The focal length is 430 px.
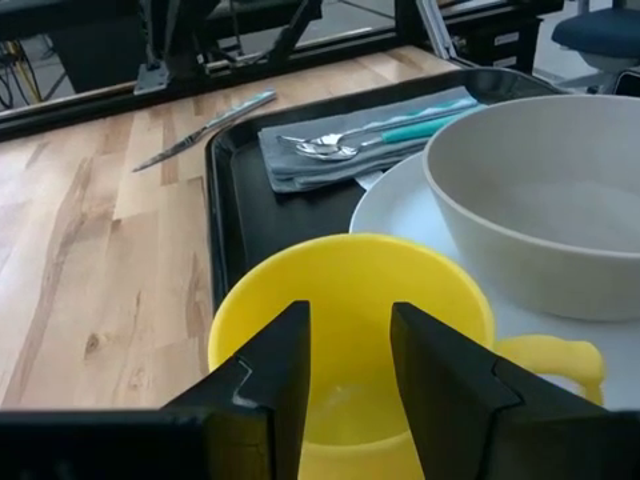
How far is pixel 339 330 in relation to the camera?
0.196 metres

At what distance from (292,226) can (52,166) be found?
360 millimetres

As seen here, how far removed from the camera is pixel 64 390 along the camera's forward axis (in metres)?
0.244

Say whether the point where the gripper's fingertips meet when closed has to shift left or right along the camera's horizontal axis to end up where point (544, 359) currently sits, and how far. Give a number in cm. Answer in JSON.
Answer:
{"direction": "right", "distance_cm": 7.7}

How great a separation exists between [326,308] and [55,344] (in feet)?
0.652

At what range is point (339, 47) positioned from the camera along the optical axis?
2.260 ft

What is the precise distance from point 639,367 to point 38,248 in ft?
1.426

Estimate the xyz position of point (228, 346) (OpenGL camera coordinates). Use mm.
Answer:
(-31, -36, -147)

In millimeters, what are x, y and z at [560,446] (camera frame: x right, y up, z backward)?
(25, -21, -45)

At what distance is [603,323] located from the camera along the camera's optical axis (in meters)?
0.226

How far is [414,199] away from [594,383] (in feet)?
0.629

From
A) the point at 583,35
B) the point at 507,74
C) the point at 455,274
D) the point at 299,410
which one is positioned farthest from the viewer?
the point at 583,35

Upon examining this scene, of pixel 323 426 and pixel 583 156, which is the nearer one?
pixel 323 426

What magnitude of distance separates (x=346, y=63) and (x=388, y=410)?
59.2 centimetres

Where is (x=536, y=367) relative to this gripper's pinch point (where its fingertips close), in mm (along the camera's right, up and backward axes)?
(74, -28, -54)

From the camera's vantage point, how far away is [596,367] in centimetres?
15.7

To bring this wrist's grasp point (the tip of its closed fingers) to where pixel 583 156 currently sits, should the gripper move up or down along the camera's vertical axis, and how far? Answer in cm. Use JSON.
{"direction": "up", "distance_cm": 7.6}

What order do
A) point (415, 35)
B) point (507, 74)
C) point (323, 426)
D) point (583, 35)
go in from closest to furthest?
point (323, 426) < point (507, 74) < point (415, 35) < point (583, 35)

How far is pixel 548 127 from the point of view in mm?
293

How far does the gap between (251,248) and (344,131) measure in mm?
186

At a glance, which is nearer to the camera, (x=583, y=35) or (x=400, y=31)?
(x=400, y=31)

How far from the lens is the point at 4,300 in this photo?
0.318 m

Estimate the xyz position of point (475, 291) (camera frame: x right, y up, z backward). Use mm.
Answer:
(53, -18, -149)

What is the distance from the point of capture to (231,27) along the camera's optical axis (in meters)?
0.766

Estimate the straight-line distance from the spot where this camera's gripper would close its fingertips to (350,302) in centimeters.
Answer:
8.0

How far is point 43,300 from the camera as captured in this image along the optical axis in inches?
12.27

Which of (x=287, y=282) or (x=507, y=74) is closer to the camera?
(x=287, y=282)
